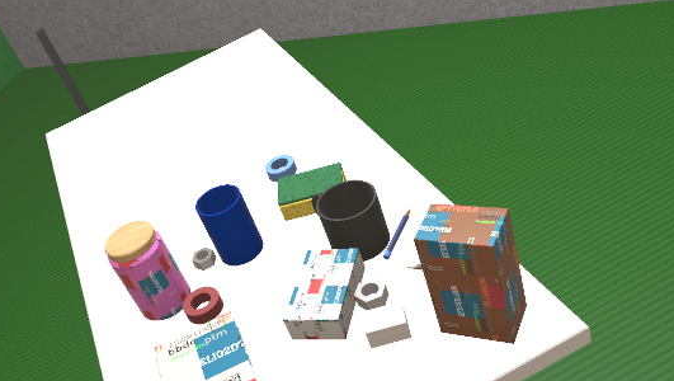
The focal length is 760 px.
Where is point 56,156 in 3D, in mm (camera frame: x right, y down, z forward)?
(-613, -74, 1621)

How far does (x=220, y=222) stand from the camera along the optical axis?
1.106m

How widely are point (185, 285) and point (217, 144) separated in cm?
41.6

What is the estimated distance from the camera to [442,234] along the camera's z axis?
84.5cm

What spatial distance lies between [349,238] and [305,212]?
6.28 inches

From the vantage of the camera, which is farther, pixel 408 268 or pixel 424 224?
pixel 408 268

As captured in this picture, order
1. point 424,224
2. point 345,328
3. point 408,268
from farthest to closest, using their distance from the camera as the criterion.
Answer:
point 408,268 → point 345,328 → point 424,224

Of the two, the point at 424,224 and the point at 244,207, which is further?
the point at 244,207

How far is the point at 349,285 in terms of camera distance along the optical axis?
3.307 feet

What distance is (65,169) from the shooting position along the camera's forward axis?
1564 mm

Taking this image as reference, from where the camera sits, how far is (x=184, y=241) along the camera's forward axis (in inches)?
49.03

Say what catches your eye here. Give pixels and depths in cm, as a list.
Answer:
- jar [147,269]: 104.6 cm
- nut [370,290]: 102.8 cm

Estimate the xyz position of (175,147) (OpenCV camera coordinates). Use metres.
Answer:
(-0.322, -0.085, 1.498)

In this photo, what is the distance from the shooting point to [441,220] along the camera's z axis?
0.864 metres

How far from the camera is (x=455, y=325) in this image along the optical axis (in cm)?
92.6

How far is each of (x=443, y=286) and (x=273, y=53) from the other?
3.119ft

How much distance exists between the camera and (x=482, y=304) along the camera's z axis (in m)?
0.878

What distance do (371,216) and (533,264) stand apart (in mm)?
1336
